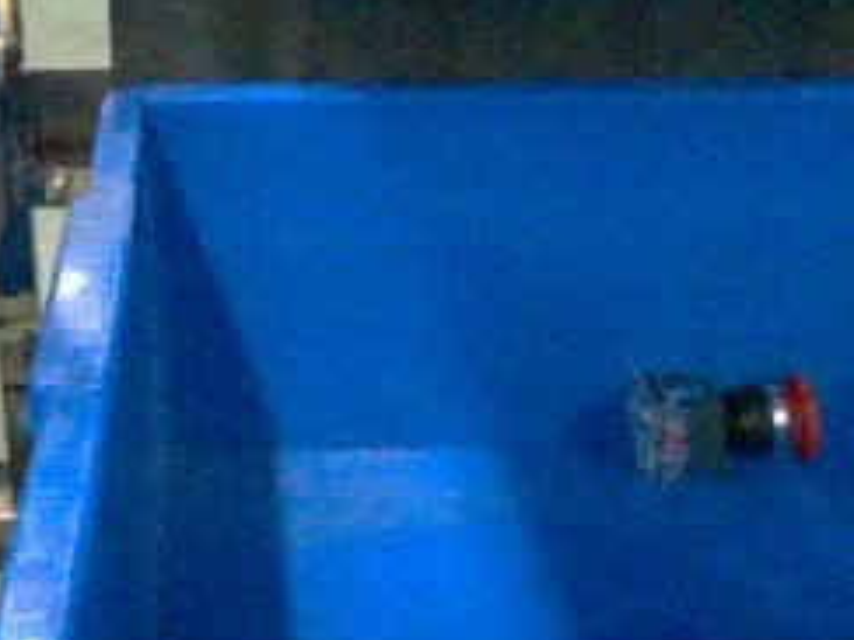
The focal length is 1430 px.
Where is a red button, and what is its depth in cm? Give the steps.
Position in the image: (719, 424)
Edges: (628, 428), (820, 428)
Size in pixels = 820 - 628 = 192 px
Real size ≈ 7.7 cm
Distance from the camera = focal length × real size / size in pixels = 1430 × 7.7 / 192 = 57.3 cm
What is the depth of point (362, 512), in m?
0.57
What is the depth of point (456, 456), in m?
0.61
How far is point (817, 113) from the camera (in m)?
0.56
